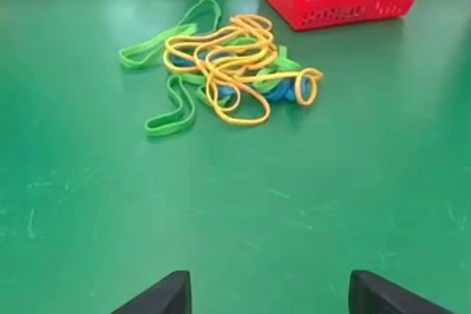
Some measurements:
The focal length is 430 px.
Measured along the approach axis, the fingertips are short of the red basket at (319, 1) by 12.8 in.
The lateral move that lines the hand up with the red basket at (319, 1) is 2.7 in to the right.
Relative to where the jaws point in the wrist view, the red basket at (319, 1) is 4.2 in up.
